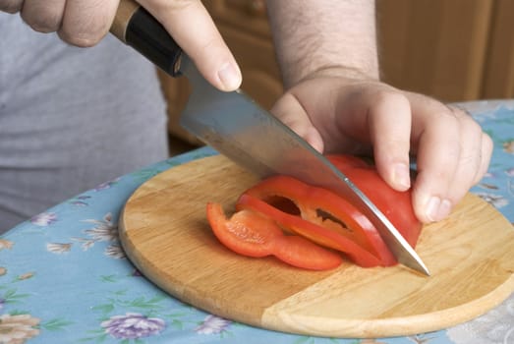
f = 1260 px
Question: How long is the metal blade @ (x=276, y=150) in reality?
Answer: Around 17.0 cm, longest side.

